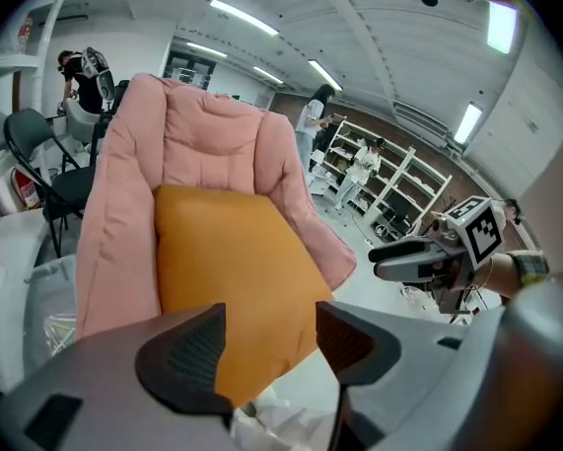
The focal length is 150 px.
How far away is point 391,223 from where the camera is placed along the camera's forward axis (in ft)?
9.206

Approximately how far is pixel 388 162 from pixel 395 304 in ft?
10.538

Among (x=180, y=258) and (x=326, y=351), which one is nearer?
(x=326, y=351)

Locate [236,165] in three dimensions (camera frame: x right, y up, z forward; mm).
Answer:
(-173, 236, 543)

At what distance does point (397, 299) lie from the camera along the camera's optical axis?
160.2cm

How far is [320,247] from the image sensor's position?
0.431m

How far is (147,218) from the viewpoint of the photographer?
232mm

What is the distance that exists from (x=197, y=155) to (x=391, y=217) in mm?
3543

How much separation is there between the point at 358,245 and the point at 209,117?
2.426 m

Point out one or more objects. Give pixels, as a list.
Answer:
- cushion (231, 270)

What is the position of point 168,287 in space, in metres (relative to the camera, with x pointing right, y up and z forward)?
(-0.178, -0.097, 0.186)

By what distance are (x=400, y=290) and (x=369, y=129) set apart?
13.565ft

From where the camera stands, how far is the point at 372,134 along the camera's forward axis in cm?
324.1

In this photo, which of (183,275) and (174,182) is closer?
(183,275)

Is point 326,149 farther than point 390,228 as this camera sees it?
Yes

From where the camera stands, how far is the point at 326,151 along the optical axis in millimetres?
4070

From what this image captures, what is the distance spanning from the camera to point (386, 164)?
3.270 meters

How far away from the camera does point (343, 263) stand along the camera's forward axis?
16.04 inches
